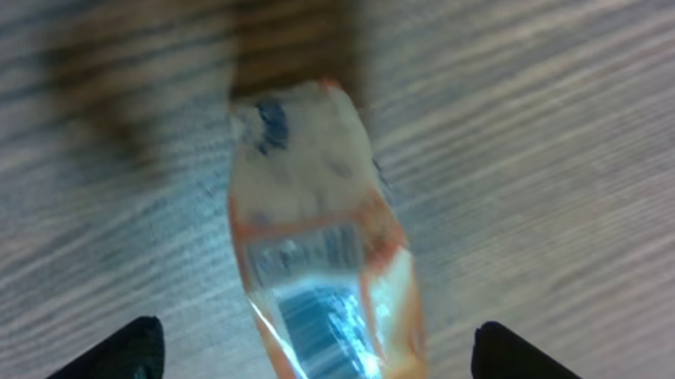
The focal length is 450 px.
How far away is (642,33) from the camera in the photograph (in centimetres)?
12.6

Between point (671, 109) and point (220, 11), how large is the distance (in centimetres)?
14.0

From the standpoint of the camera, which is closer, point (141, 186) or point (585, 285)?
point (141, 186)

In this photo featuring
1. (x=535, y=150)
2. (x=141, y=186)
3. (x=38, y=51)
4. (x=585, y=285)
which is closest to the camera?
(x=38, y=51)

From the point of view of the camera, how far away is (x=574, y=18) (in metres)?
0.119

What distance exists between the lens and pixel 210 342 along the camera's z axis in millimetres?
146

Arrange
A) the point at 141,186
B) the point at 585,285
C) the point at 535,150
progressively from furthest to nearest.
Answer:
1. the point at 585,285
2. the point at 535,150
3. the point at 141,186

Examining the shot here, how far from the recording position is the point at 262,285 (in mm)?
79

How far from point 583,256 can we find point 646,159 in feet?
0.133

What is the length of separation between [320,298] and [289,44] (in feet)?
0.195

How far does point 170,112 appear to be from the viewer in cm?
10.5

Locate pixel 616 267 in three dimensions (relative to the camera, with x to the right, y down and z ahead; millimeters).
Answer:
(108, 30, 177)

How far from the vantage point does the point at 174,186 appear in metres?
0.115

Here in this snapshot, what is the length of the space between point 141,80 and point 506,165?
105mm

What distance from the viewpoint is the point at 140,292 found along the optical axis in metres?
0.129

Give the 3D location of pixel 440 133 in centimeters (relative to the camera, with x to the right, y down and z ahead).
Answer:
(2.9, -1.6, 12.7)

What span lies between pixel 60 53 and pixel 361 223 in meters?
0.074

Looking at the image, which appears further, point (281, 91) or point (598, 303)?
point (598, 303)

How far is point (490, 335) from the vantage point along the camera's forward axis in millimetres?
90

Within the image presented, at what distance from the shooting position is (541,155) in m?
0.139

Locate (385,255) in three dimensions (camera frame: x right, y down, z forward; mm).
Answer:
(8, 12, 80)

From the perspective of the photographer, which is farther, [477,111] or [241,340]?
[241,340]

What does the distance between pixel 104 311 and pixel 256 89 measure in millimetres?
81
